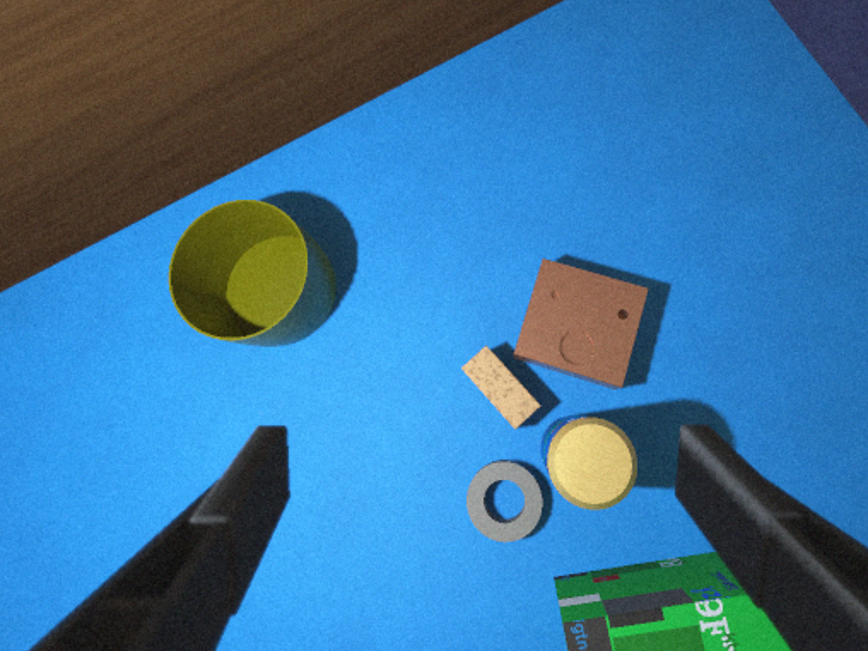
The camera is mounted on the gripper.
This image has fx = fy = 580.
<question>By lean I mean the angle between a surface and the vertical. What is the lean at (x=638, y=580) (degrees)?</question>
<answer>roughly 0°</answer>
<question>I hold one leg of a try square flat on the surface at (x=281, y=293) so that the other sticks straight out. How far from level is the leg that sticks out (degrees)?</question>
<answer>roughly 90°</answer>
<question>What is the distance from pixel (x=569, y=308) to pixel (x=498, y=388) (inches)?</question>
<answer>roughly 3.3 in</answer>
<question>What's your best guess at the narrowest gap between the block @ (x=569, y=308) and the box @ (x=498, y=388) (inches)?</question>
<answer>roughly 0.4 in</answer>
